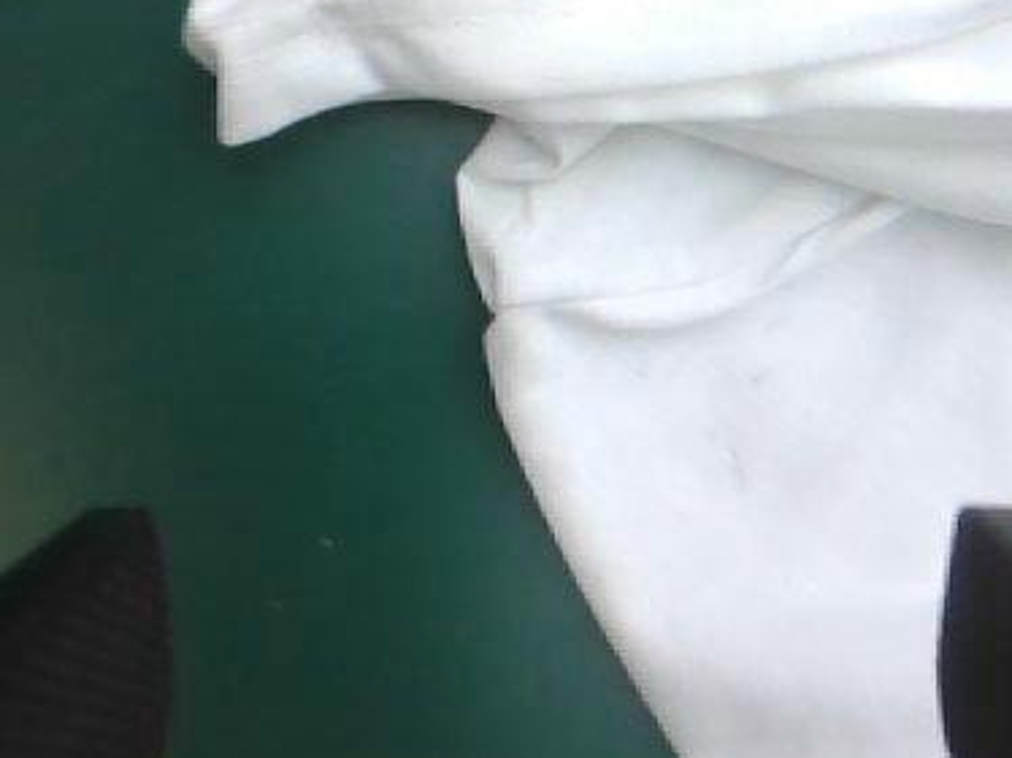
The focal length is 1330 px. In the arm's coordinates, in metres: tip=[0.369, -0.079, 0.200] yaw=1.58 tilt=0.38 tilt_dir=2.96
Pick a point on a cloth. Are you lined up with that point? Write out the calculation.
Cloth: at (921, 180)
Spot straight below the gripper: (513, 433)
Offset right in the picture ≈ 0.074 m
Offset up in the picture ≈ 0.043 m
Picture right, in the arm's axes = (cos(yaw), sin(yaw)) = (cos(1.58), sin(1.58)) = (-0.009, 1.000)
Picture up, in the arm's axes = (-sin(yaw), cos(yaw)) = (-1.000, -0.009)
Move = offset right * picture right + offset up * picture up = 0.074 * (-0.009, 1.000) + 0.043 * (-1.000, -0.009) = (-0.044, 0.074) m
Target = tip + move = (0.369, -0.079) + (-0.044, 0.074) = (0.325, -0.005) m
Length of the move = sqrt((-0.044)^2 + 0.074^2) = 0.086 m
Lined up (within 0.02 m)? 0.086 >= 0.02, so no
